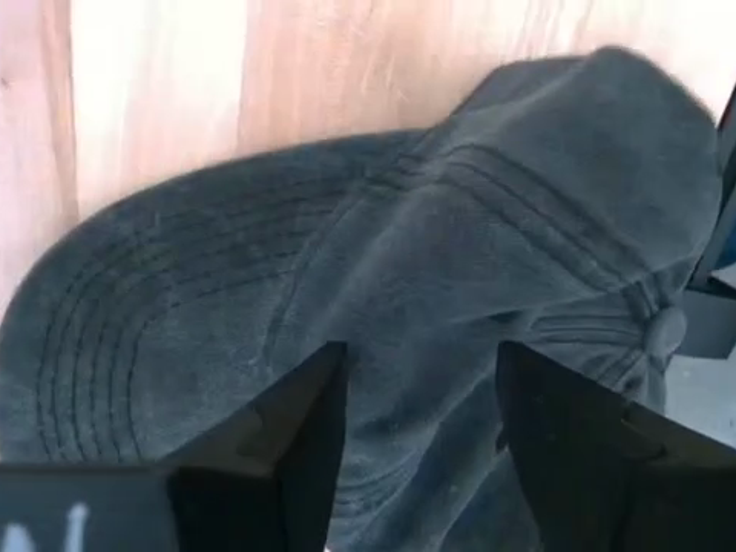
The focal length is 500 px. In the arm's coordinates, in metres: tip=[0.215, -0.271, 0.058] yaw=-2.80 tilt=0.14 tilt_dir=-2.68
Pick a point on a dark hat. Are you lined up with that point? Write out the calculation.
Dark hat: pixel (391, 276)
Spot straight below the gripper: (404, 321)
Gap right in the picture ≈ -0.003 m
Gap up in the picture ≈ 0.010 m
Picture right, in the arm's axes = (cos(yaw), sin(yaw)) = (cos(-2.80), sin(-2.80)) = (-0.942, -0.335)
Picture up, in the arm's axes = (-sin(yaw), cos(yaw)) = (0.335, -0.942)
Move = gap right × picture right + gap up × picture up = -0.003 × (-0.942, -0.335) + 0.010 × (0.335, -0.942) = (0.006, -0.008) m
Target = tip + move = (0.215, -0.271) + (0.006, -0.008) = (0.221, -0.279) m
Distance to move = √(0.006² + (-0.008)²) = 0.010 m
Lined up (within 0.02 m)? 0.010 < 0.02, so yes
